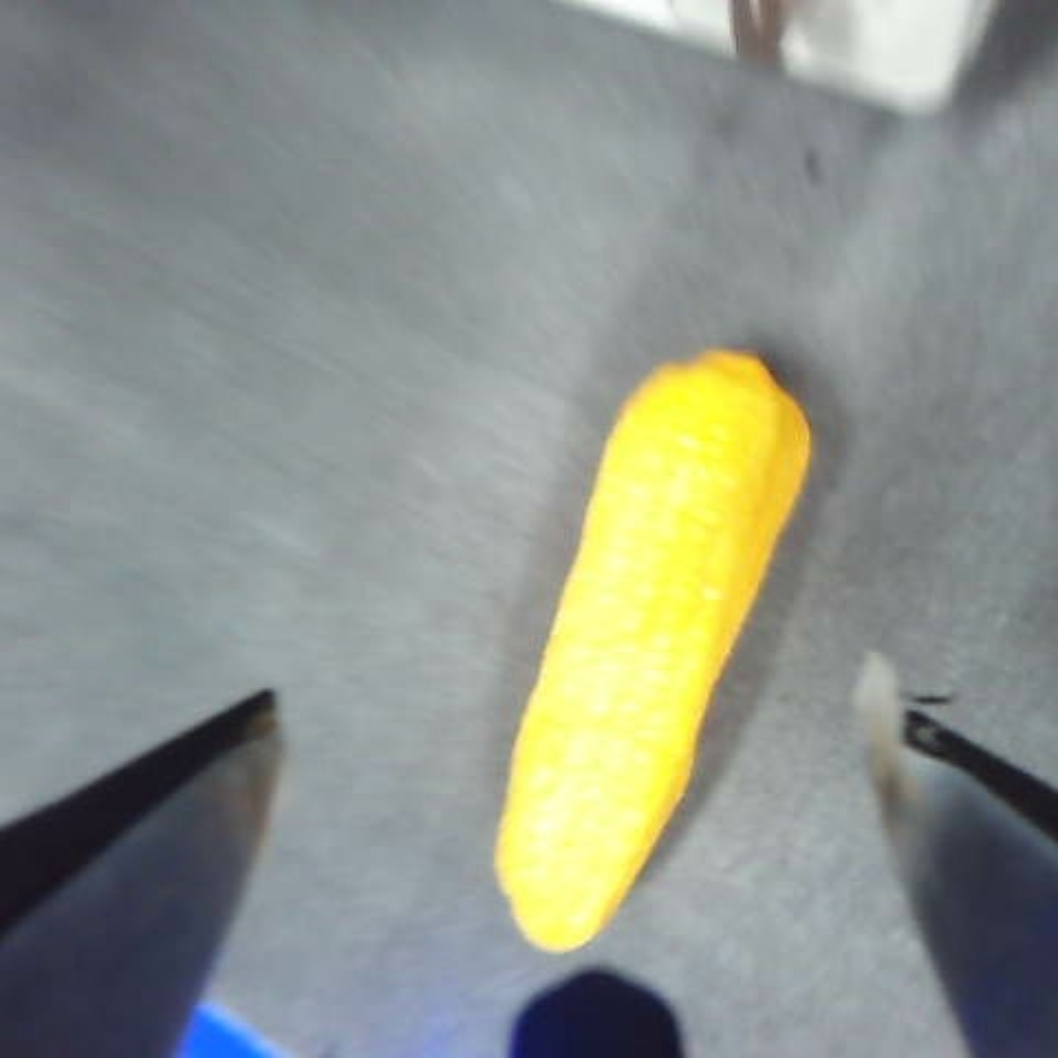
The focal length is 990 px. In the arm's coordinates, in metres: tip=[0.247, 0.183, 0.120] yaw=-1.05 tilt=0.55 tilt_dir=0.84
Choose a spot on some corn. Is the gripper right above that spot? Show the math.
Corn: at (699, 483)
Going straight down, the gripper lands at: (643, 702)
Gap right in the image ≈ 0.012 m
Gap up in the image ≈ 0.045 m
Image right, in the arm's axes = (cos(yaw), sin(yaw)) = (cos(-1.05), sin(-1.05)) = (0.498, -0.867)
Image up, in the arm's axes = (-sin(yaw), cos(yaw)) = (0.867, 0.498)
Move = gap right × image right + gap up × image up = 0.012 × (0.498, -0.867) + 0.045 × (0.867, 0.498) = (0.045, 0.012) m
Target = tip + move = (0.247, 0.183) + (0.045, 0.012) = (0.292, 0.195) m
Distance to move = √(0.045² + 0.012²) = 0.047 m
Lined up (within 0.02 m)? 0.047 ≥ 0.02, so no
